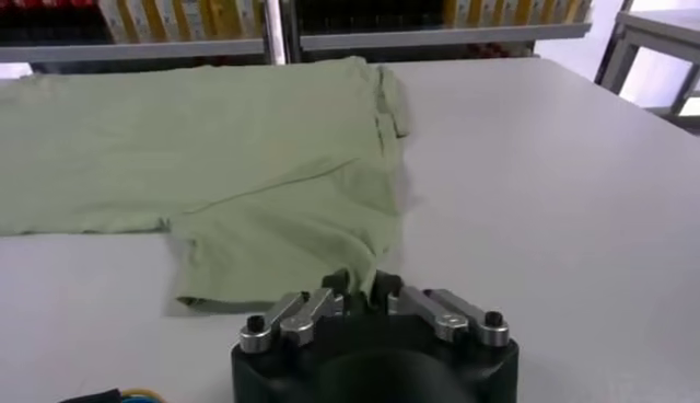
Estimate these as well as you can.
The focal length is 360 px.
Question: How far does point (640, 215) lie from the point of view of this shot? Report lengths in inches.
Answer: Approximately 13.1 inches.

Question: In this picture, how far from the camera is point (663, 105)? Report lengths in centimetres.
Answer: Approximately 202.9 centimetres.

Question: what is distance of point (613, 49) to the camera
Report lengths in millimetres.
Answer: Approximately 1041 millimetres.

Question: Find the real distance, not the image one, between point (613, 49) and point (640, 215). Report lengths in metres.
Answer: Approximately 0.976 metres.

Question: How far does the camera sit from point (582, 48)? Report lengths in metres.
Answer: Approximately 1.667 metres.

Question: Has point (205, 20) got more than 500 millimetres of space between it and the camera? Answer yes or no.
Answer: Yes.

